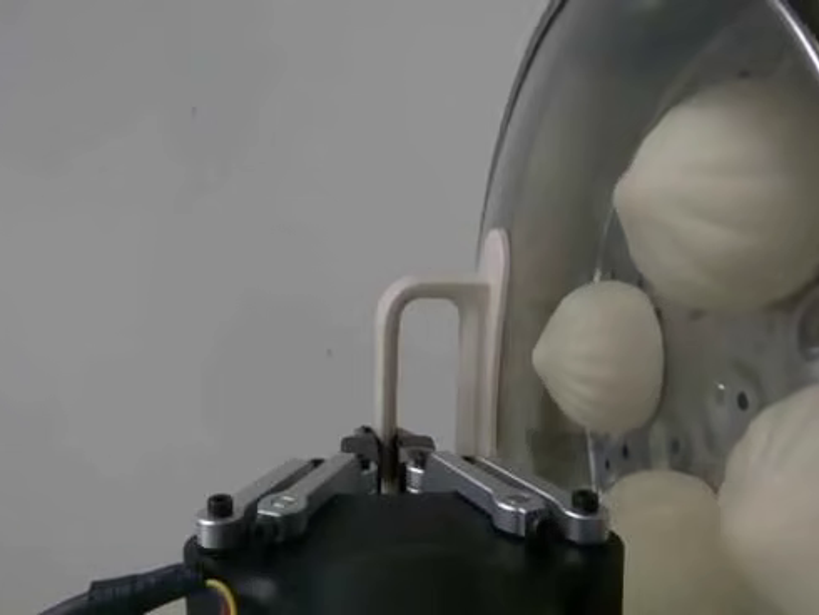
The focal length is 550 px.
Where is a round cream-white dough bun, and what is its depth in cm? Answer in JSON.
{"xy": [597, 351], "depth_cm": 25.9}
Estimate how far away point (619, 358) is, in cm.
25.3
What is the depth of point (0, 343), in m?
0.536
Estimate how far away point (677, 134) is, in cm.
19.6
